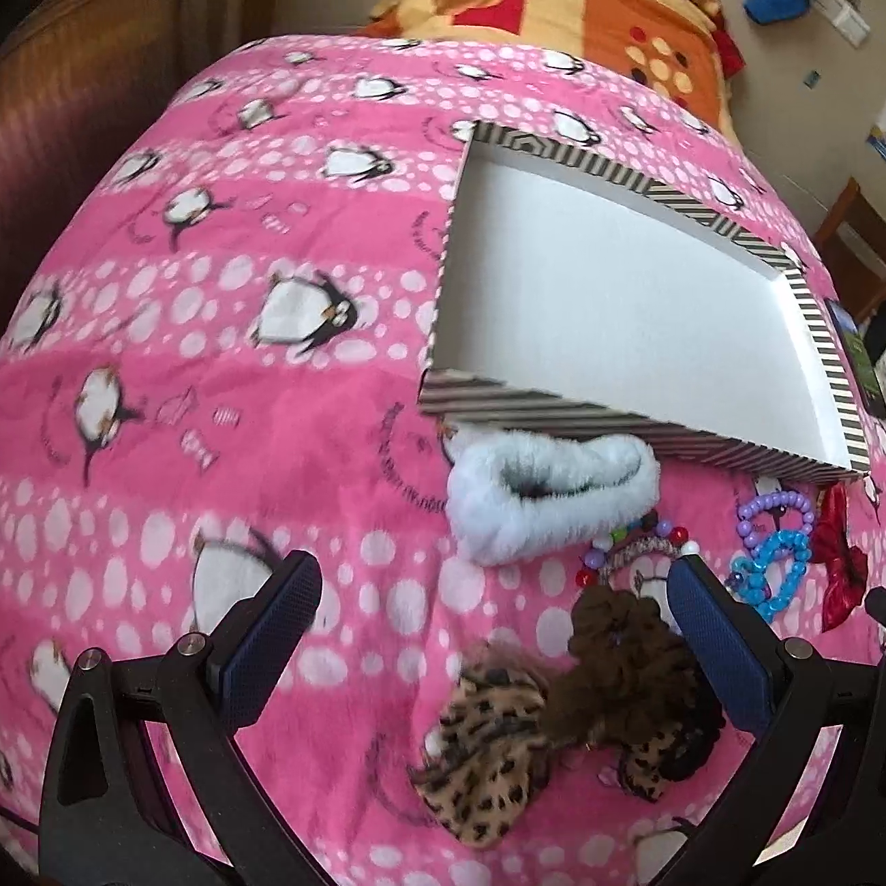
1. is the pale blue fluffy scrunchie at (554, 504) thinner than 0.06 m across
yes
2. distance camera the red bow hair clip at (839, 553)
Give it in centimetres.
21 cm
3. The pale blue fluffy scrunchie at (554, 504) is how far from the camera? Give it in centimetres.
14 cm
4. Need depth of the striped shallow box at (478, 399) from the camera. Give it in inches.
7 in
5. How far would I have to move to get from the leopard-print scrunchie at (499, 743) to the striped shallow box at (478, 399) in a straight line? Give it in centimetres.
14 cm
